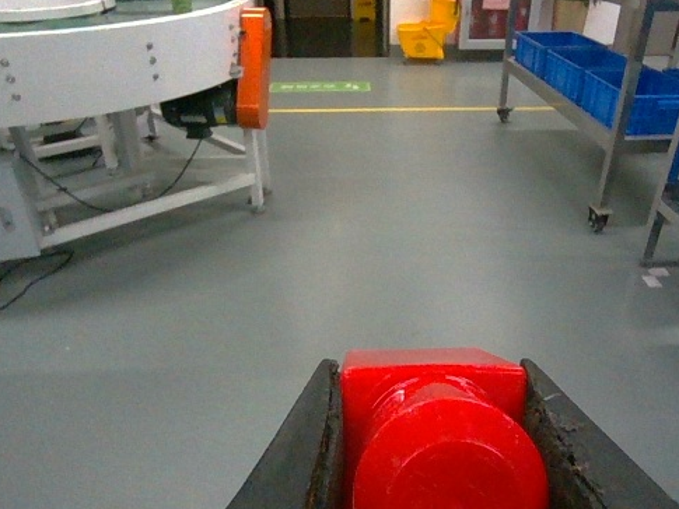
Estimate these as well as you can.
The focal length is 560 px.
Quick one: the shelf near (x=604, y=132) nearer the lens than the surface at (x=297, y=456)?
No
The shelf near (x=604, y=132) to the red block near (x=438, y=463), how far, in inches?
Approximately 93.6 in
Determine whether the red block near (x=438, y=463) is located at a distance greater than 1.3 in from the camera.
Yes
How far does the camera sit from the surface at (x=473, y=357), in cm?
Approximately 9.8 cm
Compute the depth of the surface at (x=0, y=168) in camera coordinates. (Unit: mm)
Approximately 1739 mm
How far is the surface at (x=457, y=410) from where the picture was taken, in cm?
Approximately 7.2 cm
